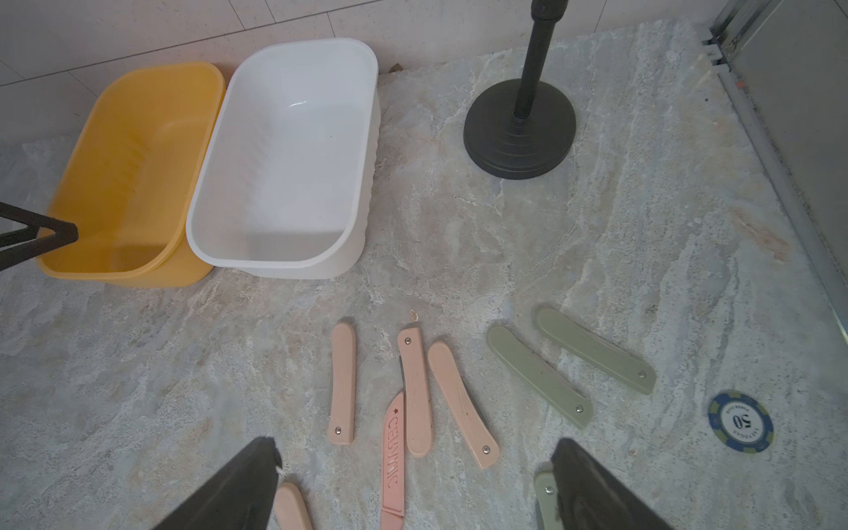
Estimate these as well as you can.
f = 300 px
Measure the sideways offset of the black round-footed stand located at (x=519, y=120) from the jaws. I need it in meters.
right: 0.111 meters
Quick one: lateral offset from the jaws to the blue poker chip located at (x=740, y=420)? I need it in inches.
right: 9.8 inches
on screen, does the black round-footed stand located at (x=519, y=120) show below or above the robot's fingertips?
above
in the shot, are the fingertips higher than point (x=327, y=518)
yep
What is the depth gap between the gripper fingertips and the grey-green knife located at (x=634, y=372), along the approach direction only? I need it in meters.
approx. 0.122 meters
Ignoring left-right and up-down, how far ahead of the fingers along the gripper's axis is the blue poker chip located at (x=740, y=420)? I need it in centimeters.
approx. 9.7 centimeters
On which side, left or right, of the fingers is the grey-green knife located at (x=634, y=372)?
right
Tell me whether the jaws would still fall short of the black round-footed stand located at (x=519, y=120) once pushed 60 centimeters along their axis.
nope
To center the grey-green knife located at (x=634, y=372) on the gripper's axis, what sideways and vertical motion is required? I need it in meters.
right: 0.178 meters / down: 0.084 meters
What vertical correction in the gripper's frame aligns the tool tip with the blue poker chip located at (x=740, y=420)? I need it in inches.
down: 4.1 inches
